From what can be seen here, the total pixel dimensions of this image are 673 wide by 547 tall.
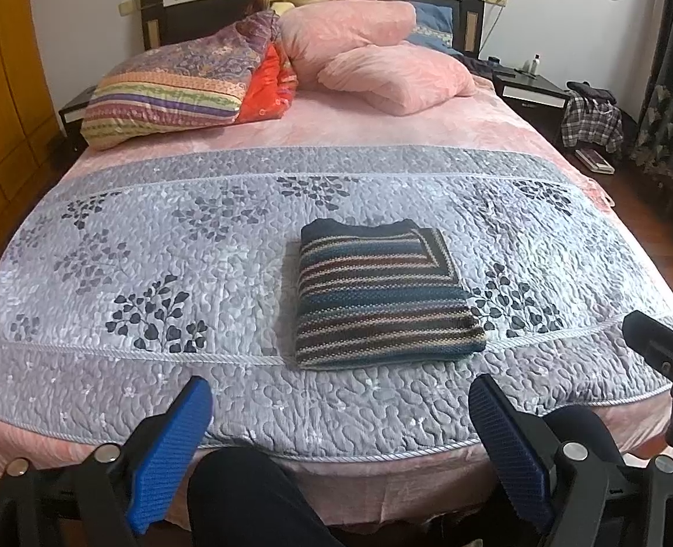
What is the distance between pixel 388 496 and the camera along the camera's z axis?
1.404 ft

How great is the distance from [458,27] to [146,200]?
180.8cm

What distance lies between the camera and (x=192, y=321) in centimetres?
51.4

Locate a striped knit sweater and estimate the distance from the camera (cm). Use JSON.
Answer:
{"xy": [381, 294], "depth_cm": 51.5}

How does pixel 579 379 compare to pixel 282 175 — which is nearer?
pixel 579 379

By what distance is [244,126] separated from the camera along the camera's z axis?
99.1 cm

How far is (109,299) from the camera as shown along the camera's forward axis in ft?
1.76

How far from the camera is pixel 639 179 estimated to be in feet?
6.07

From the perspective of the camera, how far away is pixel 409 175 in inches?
32.47

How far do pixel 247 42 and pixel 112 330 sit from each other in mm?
883

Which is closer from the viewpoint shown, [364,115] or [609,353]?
[609,353]

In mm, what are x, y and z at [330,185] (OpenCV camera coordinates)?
(-13, -197, 787)

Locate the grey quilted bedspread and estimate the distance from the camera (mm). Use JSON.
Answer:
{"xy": [165, 245], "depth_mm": 637}

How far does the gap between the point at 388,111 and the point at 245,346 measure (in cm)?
86.9

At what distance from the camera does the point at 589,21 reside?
145.7cm

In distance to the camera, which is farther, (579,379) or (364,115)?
(364,115)

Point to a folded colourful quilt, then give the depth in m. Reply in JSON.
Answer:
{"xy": [177, 87], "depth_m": 0.780}

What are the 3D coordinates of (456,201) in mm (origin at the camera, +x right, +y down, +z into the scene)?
(265, -159, 750)

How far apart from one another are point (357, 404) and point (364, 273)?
0.673 feet

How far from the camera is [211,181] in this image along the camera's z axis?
791 millimetres
